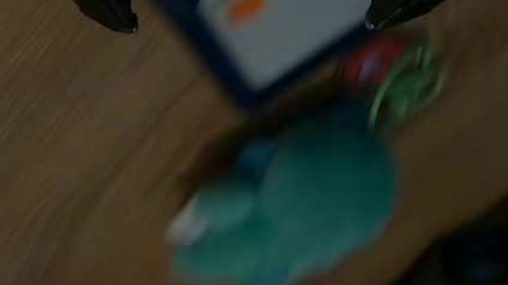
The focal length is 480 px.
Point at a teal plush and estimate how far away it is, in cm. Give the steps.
Position in the image: (309, 192)
Edge pixels: (175, 256), (393, 160)
Size in the image = √((393 - 175)² + (256 - 160)²) = 238 px
Real size ≈ 10.6 cm
Depth = focal length × real size / size in the image = 480 × 10.6 / 238 = 21.4 cm
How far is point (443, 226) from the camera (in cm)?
36.1
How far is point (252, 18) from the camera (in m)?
0.155
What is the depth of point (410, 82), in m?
0.207
